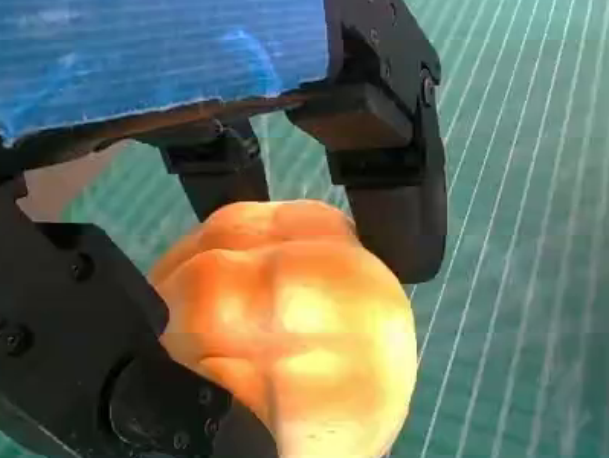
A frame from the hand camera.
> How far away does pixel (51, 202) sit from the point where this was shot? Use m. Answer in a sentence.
Pixel (51, 202) lies at roughly 0.272 metres from the camera.
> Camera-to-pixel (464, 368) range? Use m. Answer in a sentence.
The range from the camera to pixel (464, 368) is 0.194 metres.
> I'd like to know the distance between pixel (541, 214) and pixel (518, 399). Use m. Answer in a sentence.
The 3D distance between pixel (541, 214) and pixel (518, 399) comes to 0.080 metres.
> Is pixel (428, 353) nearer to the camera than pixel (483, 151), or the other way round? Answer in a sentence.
Measured from the camera, the closer of pixel (483, 151) and pixel (428, 353) is pixel (428, 353).
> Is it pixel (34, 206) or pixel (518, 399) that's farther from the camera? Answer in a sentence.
Seen from the camera, of pixel (34, 206) and pixel (518, 399) the further one is pixel (34, 206).
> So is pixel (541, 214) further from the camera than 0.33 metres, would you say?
no
